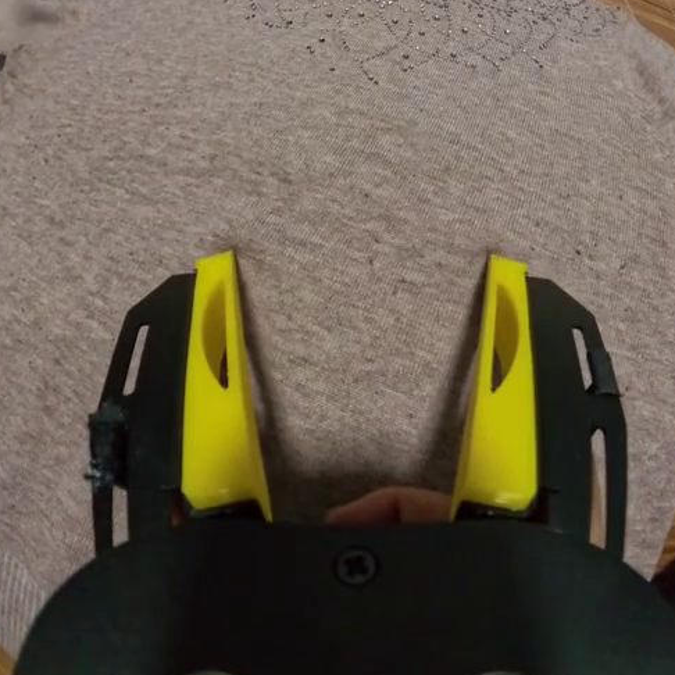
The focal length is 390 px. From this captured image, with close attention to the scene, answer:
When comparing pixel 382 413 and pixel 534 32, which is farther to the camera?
pixel 534 32

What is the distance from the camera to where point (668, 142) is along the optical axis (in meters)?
0.16

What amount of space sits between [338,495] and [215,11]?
0.29 meters

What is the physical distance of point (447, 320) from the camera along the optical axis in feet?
0.50

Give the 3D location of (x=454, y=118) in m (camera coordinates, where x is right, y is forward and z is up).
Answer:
(0.060, 0.171, 0.110)

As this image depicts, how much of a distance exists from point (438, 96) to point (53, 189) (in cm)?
22.1

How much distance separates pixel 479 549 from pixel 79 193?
22.5 cm

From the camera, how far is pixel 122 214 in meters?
0.17

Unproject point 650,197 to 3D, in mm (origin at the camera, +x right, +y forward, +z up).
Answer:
(169, 157, 68)

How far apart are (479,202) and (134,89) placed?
0.695 ft

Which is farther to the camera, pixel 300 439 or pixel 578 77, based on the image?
pixel 578 77

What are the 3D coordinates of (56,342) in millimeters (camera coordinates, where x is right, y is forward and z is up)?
(-132, 156, -7)

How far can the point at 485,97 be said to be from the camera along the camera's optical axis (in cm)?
17.3

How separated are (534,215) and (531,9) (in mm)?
186

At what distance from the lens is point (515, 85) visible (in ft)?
0.57

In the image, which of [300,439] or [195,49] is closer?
[300,439]

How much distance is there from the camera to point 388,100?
0.17 meters

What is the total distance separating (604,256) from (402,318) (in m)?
0.10

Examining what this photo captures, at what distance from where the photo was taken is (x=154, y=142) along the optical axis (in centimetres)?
17.6

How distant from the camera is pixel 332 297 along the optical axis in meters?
0.16

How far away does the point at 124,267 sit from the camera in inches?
6.40
